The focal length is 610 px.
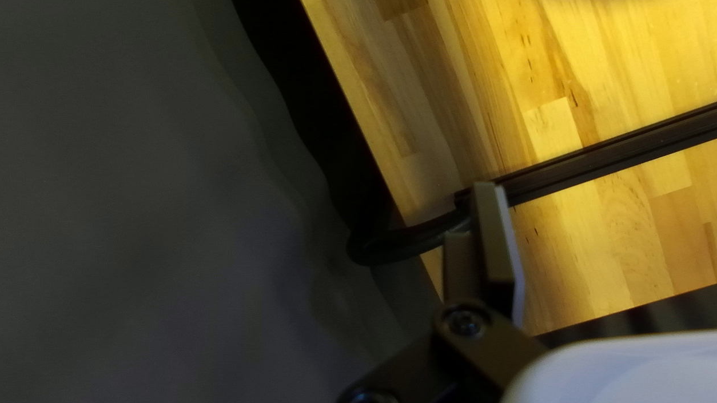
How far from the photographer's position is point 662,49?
415 millimetres

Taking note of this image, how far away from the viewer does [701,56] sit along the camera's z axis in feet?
1.352

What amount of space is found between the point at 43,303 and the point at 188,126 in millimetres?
180

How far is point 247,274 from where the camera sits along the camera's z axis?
1.582 ft

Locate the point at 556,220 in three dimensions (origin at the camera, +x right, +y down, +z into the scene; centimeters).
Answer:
(16.2, 1.6, 48.0)

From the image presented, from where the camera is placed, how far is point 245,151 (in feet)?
1.727

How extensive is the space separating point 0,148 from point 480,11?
0.307m

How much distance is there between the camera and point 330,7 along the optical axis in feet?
1.449

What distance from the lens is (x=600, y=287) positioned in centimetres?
49.9

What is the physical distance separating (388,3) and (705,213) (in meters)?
0.296

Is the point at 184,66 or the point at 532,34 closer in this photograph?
the point at 532,34

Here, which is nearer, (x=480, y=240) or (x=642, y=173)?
(x=480, y=240)

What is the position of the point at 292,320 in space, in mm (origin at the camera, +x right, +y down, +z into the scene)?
(-53, 98, 508)

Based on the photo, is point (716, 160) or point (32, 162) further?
point (716, 160)

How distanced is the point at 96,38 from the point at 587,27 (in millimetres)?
337

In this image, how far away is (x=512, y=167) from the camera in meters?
0.468

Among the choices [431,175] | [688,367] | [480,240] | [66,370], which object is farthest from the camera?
[431,175]

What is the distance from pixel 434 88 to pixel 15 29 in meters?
0.266

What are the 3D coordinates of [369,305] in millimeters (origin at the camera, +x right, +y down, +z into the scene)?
(12, 103, 602)

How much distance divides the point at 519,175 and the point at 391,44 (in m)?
0.140

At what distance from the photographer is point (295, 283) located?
20.66 inches

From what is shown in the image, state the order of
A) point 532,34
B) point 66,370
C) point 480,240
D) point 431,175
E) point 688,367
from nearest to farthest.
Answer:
point 688,367 → point 480,240 → point 66,370 → point 532,34 → point 431,175

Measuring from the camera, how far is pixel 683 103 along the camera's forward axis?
1.403ft
